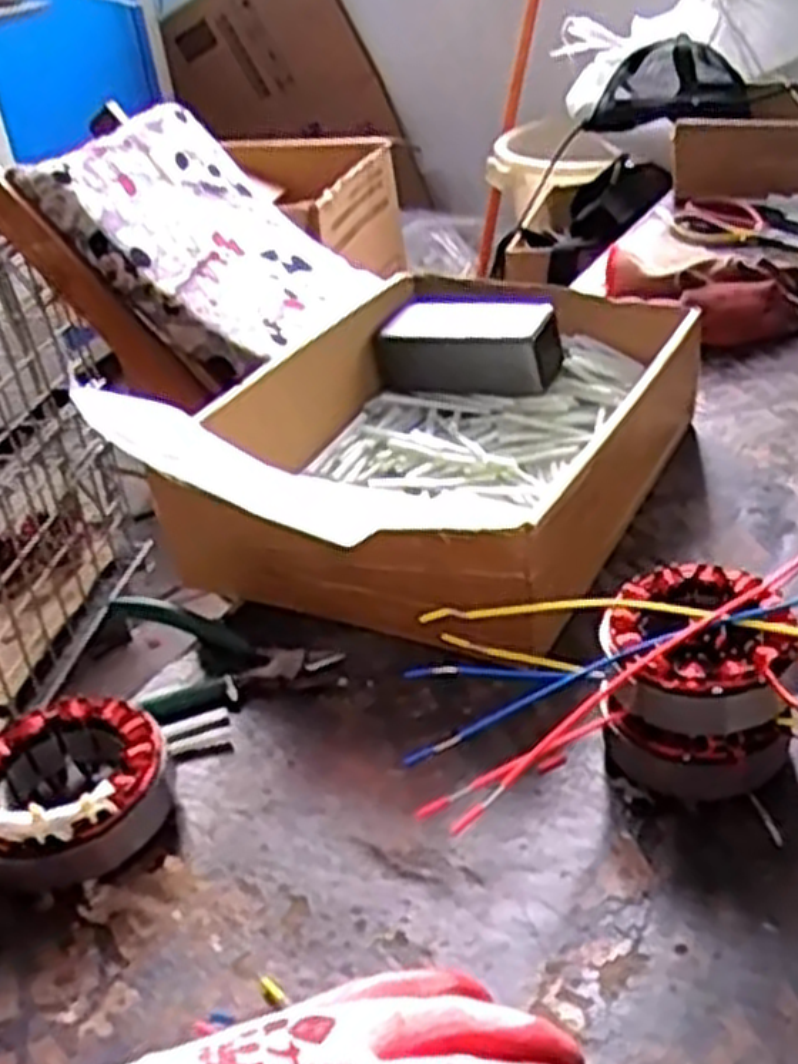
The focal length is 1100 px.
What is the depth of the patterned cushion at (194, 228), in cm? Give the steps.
Opposite edges: (9, 173), (381, 285)
True size ≈ 50.1 cm
Size in the image = √((381 - 9)² + (285 - 173)²) = 388 px
Depth = focal length × true size / size in the image = 1100 × 50.1 / 388 = 142.0 cm
